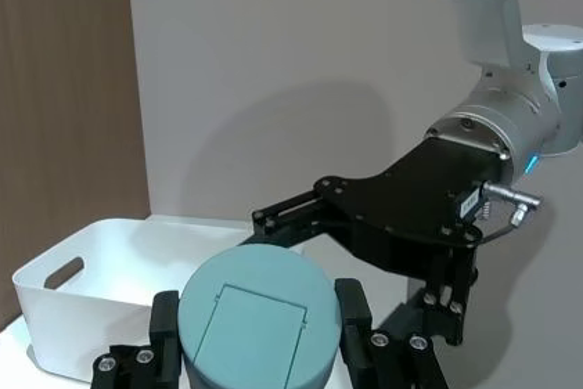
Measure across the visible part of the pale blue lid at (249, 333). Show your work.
True span ≈ 4.8 cm
Edge pixels: (181, 343), (340, 322)
Apparent span = √((340 - 181)² + (343 - 322)²) = 160 px
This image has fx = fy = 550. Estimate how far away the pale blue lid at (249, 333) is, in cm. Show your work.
Distance = focal length · true span / apparent span = 550 · 4.8 / 160 = 16.5 cm
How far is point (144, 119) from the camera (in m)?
1.027
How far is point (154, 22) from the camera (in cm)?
97.9
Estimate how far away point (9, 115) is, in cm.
70.4
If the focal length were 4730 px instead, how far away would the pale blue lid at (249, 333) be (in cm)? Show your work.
Distance = focal length · true span / apparent span = 4730 · 4.8 / 160 = 141.9 cm
